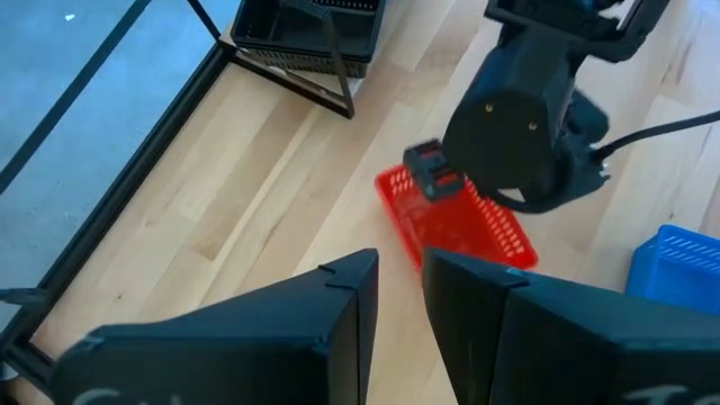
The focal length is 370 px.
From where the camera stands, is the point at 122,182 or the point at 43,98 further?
the point at 43,98

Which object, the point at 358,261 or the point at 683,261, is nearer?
the point at 358,261

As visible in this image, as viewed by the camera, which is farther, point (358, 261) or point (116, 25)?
point (116, 25)

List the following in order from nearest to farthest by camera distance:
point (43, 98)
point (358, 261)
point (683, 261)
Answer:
point (358, 261), point (683, 261), point (43, 98)

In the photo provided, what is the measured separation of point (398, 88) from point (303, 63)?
0.455 feet

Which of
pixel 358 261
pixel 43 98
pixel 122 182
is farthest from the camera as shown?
pixel 43 98

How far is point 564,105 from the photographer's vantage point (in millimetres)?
198

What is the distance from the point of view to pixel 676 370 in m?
0.04

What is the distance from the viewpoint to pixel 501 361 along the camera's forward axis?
6.3 centimetres

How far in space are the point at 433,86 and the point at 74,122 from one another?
4.920ft

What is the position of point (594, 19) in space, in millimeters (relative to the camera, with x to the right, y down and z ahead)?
(125, -99, 194)

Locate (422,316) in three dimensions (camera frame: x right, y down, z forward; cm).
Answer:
(6.7, 12.5, 40.4)

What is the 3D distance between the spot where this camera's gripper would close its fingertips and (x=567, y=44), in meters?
0.17

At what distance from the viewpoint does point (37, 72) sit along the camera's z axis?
1.45 metres

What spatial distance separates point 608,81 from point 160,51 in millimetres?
1562

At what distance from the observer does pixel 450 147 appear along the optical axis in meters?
0.21

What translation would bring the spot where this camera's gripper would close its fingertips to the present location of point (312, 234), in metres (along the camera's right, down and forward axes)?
(-0.070, 0.018, 0.329)

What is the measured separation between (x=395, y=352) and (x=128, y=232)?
0.36 m

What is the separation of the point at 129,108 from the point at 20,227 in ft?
1.84

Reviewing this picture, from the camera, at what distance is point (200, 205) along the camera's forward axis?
0.46 m

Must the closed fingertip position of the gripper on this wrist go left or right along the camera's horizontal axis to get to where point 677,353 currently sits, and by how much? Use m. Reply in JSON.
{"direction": "right", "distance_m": 0.020}

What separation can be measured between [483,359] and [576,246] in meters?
0.41

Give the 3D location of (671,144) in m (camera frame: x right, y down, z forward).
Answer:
(0.382, -0.073, 0.444)

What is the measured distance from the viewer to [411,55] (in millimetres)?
504

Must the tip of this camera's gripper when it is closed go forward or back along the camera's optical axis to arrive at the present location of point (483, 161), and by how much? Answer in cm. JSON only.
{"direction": "forward", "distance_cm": 10.1}

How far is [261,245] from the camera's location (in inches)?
17.26

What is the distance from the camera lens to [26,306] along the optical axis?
0.42 m
